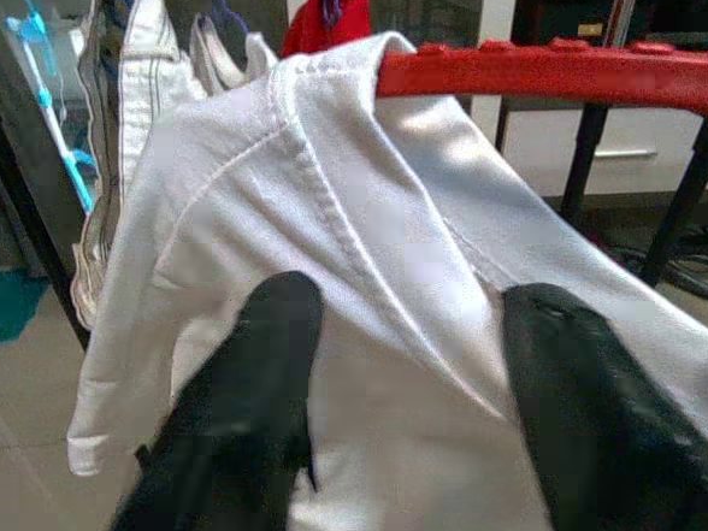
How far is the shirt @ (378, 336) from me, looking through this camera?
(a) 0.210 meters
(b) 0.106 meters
b
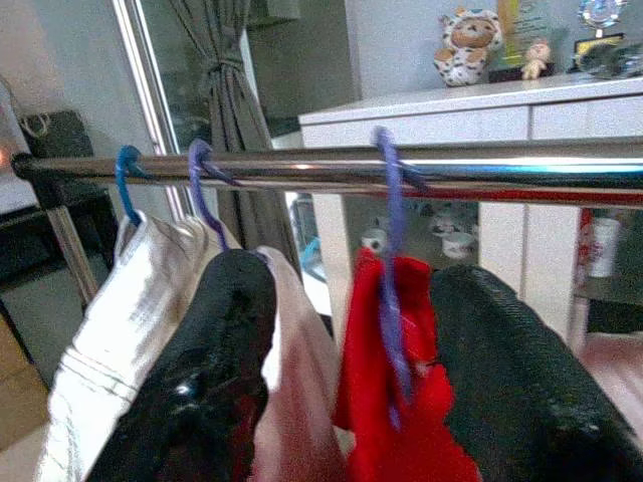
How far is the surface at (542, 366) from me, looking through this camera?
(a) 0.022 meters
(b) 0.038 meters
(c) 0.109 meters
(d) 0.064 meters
d
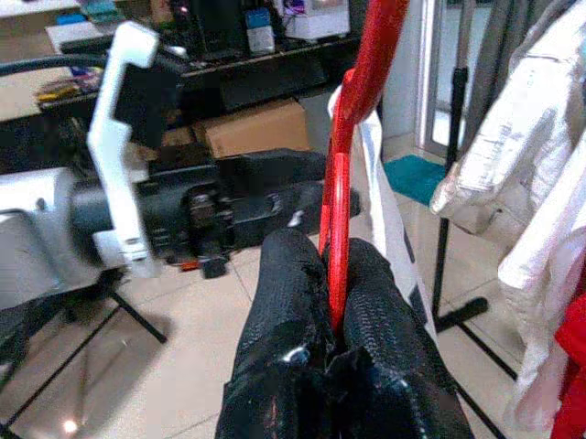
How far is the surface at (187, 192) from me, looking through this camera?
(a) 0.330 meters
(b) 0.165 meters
b
